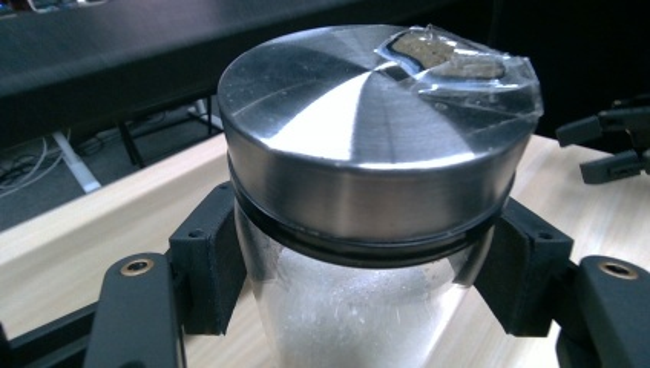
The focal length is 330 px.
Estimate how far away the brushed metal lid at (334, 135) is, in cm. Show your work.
True span ~ 5.3 cm
Endpoints: (226, 135), (529, 135)
Span in the image = 529 - 226 = 303 px
Distance from the camera = focal length * true span / span in the image = 330 * 5.3 / 303 = 5.8 cm
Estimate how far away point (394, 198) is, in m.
0.053
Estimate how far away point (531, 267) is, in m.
0.073
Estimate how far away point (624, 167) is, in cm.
29.2
